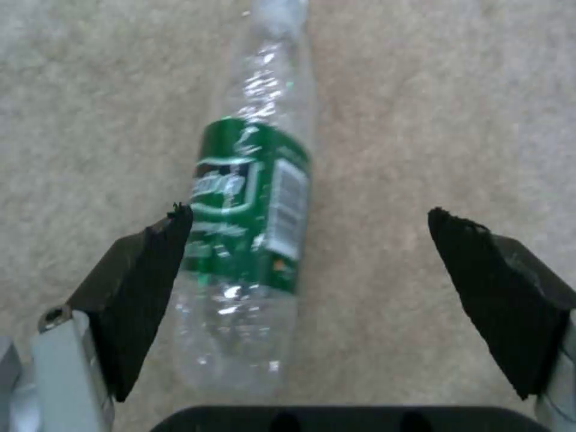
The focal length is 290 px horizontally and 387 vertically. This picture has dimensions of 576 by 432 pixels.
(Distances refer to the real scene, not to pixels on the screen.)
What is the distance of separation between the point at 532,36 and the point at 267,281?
0.289m

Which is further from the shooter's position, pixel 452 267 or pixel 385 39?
pixel 385 39

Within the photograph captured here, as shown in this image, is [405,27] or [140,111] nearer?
[140,111]

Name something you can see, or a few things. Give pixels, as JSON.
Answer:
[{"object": "clear bottle", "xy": [252, 222]}]

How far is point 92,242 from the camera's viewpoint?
16.3 cm

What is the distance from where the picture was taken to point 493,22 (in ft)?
0.809

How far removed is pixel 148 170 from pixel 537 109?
0.308 metres

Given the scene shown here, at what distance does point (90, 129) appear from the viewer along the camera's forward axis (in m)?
0.169

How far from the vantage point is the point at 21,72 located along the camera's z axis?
164 millimetres

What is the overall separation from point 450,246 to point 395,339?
0.344 ft

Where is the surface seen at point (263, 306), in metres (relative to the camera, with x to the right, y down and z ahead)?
(-0.012, 0.032, 0.137)

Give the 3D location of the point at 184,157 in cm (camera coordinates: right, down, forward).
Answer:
(-6.4, -2.7, 17.9)

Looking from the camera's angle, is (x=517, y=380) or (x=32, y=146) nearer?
(x=517, y=380)

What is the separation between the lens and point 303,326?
18.6 centimetres

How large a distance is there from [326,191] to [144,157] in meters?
0.116

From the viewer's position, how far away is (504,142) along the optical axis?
0.237 metres

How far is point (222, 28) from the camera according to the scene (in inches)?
7.57

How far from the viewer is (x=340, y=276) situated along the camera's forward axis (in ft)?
0.639
